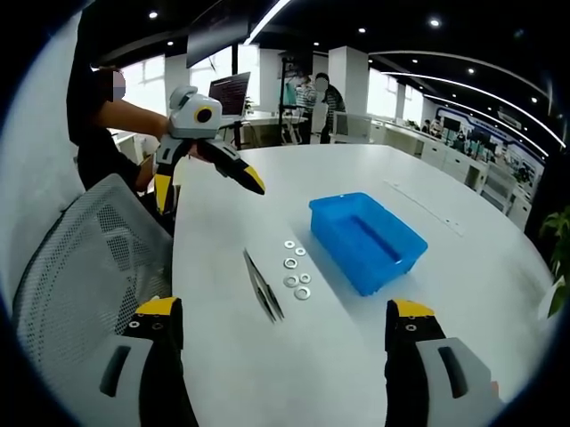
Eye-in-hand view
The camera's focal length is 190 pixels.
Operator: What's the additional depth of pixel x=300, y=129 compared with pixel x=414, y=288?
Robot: 216.5 centimetres
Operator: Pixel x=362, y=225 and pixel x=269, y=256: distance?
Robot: 18.1 centimetres
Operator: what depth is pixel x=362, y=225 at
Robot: 32.8 centimetres
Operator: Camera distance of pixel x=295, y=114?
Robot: 218.4 centimetres
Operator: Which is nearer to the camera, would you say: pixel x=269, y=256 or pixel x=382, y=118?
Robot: Pixel x=269, y=256
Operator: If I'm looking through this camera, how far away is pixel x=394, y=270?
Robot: 18.2 centimetres
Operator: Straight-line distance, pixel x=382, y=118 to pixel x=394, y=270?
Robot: 584.7 centimetres
